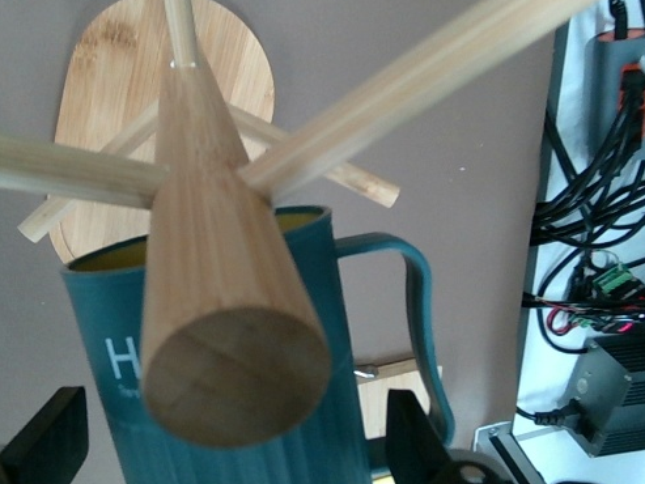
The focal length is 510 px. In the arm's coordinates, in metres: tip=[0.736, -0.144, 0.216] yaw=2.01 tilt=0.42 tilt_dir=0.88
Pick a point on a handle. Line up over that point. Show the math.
Handle: pixel (421, 314)
Going straight down, the gripper lands at: (192, 178)
Error right in the image ≈ 0.069 m
Error up in the image ≈ 0.020 m, after correcting for the viewing angle (in raw pixels, the point is below the landing spot)
Image right, in the arm's axes = (cos(yaw), sin(yaw)) = (cos(2.01), sin(2.01)) = (-0.425, 0.905)
Image up, in the arm's axes = (-sin(yaw), cos(yaw)) = (-0.905, -0.425)
Move = error right × image right + error up × image up = 0.069 × (-0.425, 0.905) + 0.020 × (-0.905, -0.425) = (-0.047, 0.054) m
New position = tip + move = (0.736, -0.144) + (-0.047, 0.054) = (0.689, -0.090) m
Length of the move = √((-0.047)² + 0.054²) = 0.072 m
Lined up already (within 0.02 m)? 0.072 ≥ 0.02, so no
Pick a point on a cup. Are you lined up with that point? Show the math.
Cup: pixel (238, 483)
Going straight down, the gripper lands at: (192, 178)
Error right in the image ≈ -0.004 m
Error up in the image ≈ 0.016 m, after correcting for the viewing angle (in raw pixels, the point is below the landing spot)
Image right, in the arm's axes = (cos(yaw), sin(yaw)) = (cos(2.01), sin(2.01)) = (-0.425, 0.905)
Image up, in the arm's axes = (-sin(yaw), cos(yaw)) = (-0.905, -0.425)
Move = error right × image right + error up × image up = -0.004 × (-0.425, 0.905) + 0.016 × (-0.905, -0.425) = (-0.013, -0.010) m
New position = tip + move = (0.736, -0.144) + (-0.013, -0.010) = (0.723, -0.154) m
Length of the move = √((-0.013)² + (-0.010)²) = 0.016 m
Lined up (within 0.02 m)? 0.016 < 0.02, so yes
